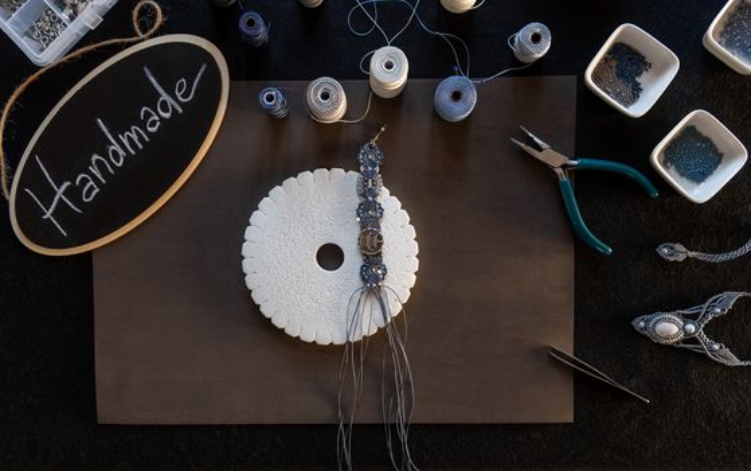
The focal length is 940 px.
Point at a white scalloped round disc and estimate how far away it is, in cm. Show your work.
Position in the image: (298, 249)
Endpoints: (242, 261), (417, 249)
Size in pixels = sqrt((417 - 242)^2 + (261 - 249)^2) = 175 px
Actual size: about 15.1 cm
Distance = focal length * actual size / size in pixels = 940 * 15.1 / 175 = 81.1 cm
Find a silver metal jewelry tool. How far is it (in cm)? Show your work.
Position in the image: (591, 372)
Endpoints: (548, 349), (648, 401)
Size in pixels = sqrt((648 - 548)^2 + (401 - 349)^2) = 113 px
Actual size: about 9.8 cm
Distance = focal length * actual size / size in pixels = 940 * 9.8 / 113 = 81.5 cm
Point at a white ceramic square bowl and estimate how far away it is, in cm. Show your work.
Position in the image: (648, 78)
Endpoints: (632, 116), (642, 30)
Size in pixels = sqrt((642 - 632)^2 + (116 - 30)^2) = 87 px
Actual size: about 7.5 cm
Distance = focal length * actual size / size in pixels = 940 * 7.5 / 87 = 81.0 cm
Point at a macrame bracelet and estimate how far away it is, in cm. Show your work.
Position in the image: (370, 215)
Endpoints: (370, 141), (372, 288)
Size in pixels = sqrt((372 - 370)^2 + (288 - 141)^2) = 147 px
Actual size: about 12.5 cm
Distance = focal length * actual size / size in pixels = 940 * 12.5 / 147 = 79.9 cm
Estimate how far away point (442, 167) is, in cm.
82.1
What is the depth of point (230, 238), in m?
0.824
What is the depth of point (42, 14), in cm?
83.1
